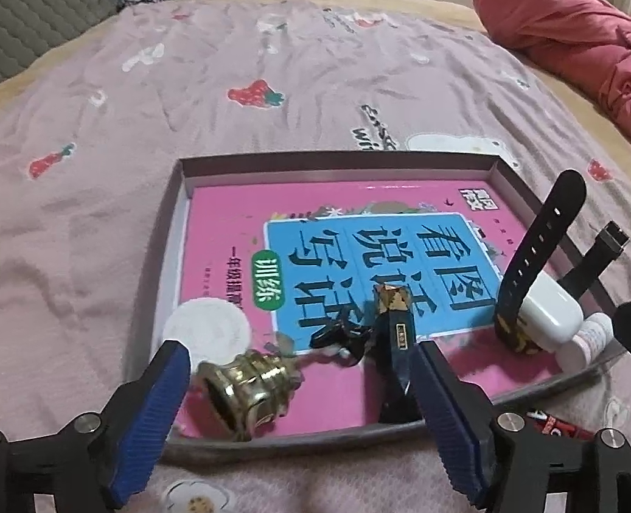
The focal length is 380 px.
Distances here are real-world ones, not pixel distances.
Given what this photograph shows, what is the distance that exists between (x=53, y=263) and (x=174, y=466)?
0.578 feet

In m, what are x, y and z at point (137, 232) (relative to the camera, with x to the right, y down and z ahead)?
(-0.135, -0.018, 0.262)

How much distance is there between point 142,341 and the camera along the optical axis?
0.586ft

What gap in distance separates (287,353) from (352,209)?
14.1 cm

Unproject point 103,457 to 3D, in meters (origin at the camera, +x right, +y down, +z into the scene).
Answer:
(-0.045, 0.044, 0.063)

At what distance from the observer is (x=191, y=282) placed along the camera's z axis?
0.237 metres

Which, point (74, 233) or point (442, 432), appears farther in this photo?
point (74, 233)

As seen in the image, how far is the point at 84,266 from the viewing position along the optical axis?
0.235 m

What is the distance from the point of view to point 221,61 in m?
0.501

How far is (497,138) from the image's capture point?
44.0cm

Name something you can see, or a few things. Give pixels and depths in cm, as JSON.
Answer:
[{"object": "tray", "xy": [340, 162], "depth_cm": 31.7}, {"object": "pink book", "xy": [249, 220], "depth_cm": 28.4}, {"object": "black clip", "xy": [340, 339], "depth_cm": 20.1}, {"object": "white round lid", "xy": [206, 330], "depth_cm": 19.2}, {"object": "dark lighter", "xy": [395, 348], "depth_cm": 18.7}, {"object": "brass bell", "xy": [249, 394], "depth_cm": 15.0}]

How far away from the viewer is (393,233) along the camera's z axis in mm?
285

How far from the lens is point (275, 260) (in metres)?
0.258

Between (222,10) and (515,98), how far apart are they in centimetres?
65.2

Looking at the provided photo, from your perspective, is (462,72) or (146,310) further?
(462,72)

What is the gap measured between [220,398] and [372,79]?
19.27 inches

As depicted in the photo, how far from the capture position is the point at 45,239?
0.242 metres

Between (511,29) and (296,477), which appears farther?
(511,29)
